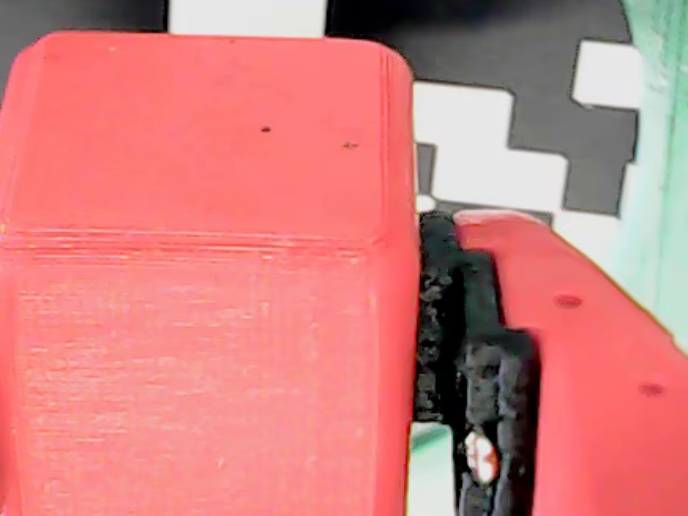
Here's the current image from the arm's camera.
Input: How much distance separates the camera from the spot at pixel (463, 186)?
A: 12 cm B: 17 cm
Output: B
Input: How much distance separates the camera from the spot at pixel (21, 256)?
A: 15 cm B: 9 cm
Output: B
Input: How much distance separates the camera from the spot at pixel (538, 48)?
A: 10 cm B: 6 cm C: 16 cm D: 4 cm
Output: C
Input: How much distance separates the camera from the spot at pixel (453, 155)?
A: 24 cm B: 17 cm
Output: B
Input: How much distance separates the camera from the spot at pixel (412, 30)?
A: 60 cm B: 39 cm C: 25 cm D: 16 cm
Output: D
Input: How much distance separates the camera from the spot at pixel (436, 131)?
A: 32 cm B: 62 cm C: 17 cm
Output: C
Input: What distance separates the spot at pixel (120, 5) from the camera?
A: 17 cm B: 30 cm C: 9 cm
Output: A
